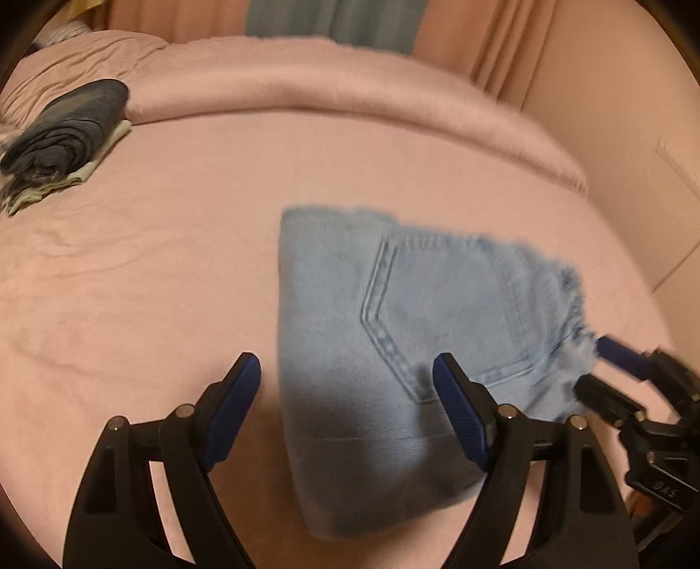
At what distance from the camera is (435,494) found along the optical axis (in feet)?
0.302

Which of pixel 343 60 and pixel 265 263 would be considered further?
pixel 343 60

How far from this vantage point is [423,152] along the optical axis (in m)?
0.375

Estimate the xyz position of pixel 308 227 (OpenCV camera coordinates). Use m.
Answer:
(-0.027, -0.040, 0.180)

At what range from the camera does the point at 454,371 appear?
0.313 ft

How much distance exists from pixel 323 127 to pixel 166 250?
30.1cm

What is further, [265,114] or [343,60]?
[343,60]

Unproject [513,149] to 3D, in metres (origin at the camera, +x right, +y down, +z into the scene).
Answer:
(0.371, -0.308, 0.468)

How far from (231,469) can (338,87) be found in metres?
0.499

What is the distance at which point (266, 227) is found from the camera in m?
0.210

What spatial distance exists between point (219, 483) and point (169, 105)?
510 millimetres

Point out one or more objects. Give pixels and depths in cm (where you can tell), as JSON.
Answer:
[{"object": "light blue denim pants", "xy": [394, 350]}, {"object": "pink bed", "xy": [153, 285], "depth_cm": 15.2}]

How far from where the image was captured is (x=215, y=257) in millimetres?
180

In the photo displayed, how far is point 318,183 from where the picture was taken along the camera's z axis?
0.870 ft

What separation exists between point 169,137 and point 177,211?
20.2 centimetres

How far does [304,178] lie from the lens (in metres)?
0.267

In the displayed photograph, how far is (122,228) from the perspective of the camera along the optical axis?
0.175 meters
